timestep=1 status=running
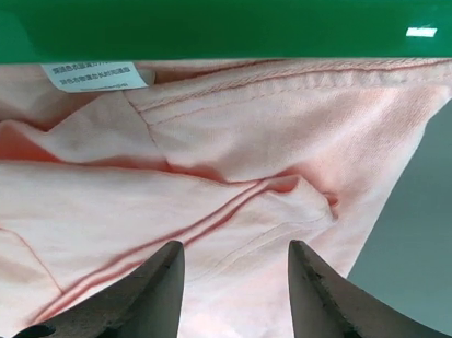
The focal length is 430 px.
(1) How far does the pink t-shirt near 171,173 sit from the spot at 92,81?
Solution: 4.9 cm
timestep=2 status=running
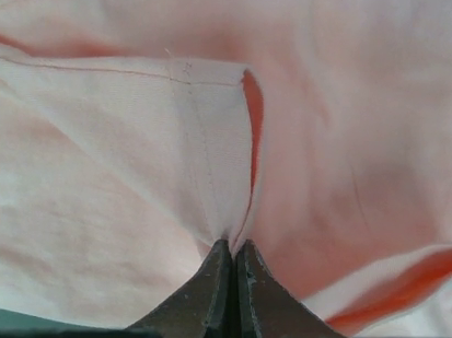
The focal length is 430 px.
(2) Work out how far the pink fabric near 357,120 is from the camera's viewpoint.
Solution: 16.8 cm
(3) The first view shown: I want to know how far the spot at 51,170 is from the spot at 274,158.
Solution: 7.7 cm
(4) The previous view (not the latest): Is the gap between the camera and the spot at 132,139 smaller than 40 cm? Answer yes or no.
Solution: yes
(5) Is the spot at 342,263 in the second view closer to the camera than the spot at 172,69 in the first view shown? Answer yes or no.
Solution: no
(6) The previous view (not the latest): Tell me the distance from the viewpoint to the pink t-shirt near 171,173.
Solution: 16.2 cm
